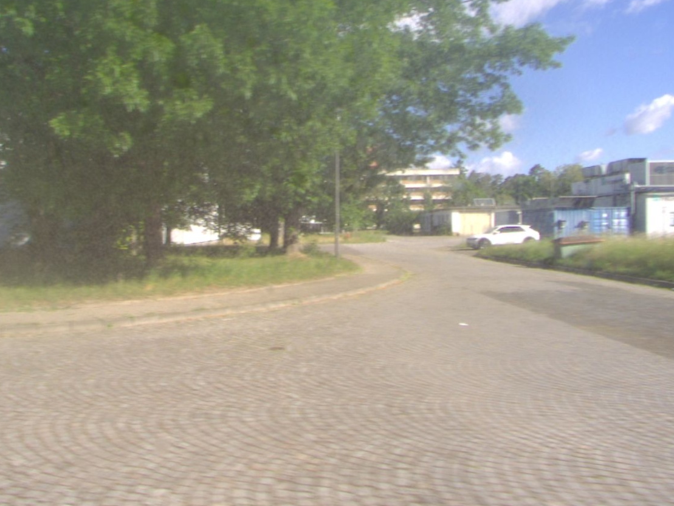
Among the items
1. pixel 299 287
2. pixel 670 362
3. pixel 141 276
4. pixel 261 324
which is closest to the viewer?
pixel 670 362

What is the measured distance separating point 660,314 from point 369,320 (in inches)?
203

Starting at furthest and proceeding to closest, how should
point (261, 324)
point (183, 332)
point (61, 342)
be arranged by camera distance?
point (261, 324)
point (183, 332)
point (61, 342)

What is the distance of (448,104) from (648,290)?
11.6 m

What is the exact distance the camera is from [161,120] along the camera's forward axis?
9514 millimetres

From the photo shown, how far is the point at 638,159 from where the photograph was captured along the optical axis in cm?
4648

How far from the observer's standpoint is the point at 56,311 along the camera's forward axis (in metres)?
10.3

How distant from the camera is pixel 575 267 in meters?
23.6

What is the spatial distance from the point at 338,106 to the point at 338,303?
418cm

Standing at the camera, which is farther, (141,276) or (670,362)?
(141,276)

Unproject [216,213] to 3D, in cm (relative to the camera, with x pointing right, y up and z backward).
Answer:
(-552, 170, -2650)

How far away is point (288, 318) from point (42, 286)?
5.19 m

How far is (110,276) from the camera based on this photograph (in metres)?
13.4

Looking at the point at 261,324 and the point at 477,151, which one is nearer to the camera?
the point at 261,324

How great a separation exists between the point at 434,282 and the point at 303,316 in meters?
8.30

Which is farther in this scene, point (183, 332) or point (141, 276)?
point (141, 276)

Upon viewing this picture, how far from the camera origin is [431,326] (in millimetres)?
9687

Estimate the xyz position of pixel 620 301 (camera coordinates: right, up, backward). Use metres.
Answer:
(5.71, -0.95, -13.27)

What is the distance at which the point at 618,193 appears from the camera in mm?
45364

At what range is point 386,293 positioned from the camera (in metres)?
15.3

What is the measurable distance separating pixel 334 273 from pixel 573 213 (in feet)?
95.6

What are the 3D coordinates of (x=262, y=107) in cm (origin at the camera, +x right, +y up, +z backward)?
(-144, 271, -1136)

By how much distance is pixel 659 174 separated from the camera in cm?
4299
